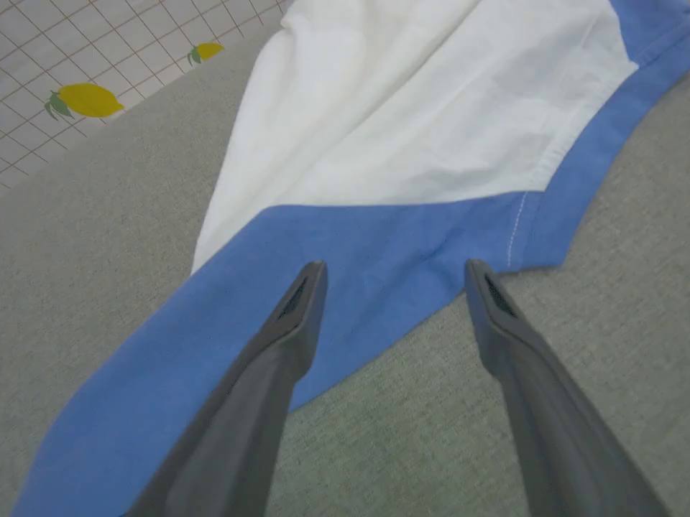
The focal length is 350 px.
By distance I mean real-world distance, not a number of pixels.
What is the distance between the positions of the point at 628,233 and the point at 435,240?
84 mm

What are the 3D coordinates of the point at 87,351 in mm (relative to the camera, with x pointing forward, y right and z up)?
(208, -142, -51)

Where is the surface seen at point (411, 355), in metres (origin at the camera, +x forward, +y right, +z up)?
(0.149, 0.028, -0.041)

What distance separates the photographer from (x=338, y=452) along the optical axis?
144mm

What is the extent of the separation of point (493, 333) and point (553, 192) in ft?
0.314

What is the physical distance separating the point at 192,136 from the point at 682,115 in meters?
0.303

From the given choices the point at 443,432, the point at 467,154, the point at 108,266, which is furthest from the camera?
the point at 108,266

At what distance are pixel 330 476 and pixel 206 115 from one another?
0.847ft

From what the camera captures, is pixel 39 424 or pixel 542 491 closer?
pixel 542 491

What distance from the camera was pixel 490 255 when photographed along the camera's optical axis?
0.147 meters

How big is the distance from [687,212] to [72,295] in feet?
1.097

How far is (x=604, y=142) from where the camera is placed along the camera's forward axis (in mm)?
151

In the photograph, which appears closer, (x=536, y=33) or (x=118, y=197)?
(x=536, y=33)

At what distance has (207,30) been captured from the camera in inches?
28.85

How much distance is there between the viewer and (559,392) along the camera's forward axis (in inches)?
2.59

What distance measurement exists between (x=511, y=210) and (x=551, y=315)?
48mm

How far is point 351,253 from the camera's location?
15.9 cm

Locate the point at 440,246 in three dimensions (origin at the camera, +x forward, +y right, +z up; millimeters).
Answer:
(155, 42, 5)

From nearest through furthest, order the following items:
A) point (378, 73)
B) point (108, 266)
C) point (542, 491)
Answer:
point (542, 491)
point (378, 73)
point (108, 266)

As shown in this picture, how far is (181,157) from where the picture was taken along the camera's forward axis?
26.0 cm

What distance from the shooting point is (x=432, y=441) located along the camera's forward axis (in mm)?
136

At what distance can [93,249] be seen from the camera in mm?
246

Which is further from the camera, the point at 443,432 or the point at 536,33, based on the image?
the point at 536,33
